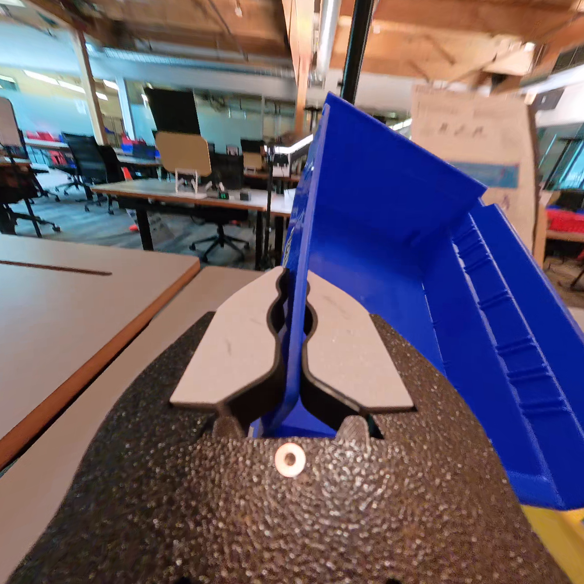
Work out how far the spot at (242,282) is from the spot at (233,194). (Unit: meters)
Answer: 1.57 m
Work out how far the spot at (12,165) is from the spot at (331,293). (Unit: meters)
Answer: 3.20 m
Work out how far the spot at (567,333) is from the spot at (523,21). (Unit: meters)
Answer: 6.59 m
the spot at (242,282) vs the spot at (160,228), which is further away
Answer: The spot at (160,228)
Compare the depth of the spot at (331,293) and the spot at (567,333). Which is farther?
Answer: The spot at (567,333)
